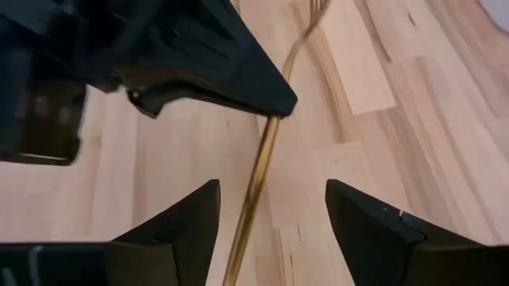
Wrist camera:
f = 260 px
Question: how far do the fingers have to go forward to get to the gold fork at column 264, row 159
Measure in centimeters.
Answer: 2 cm

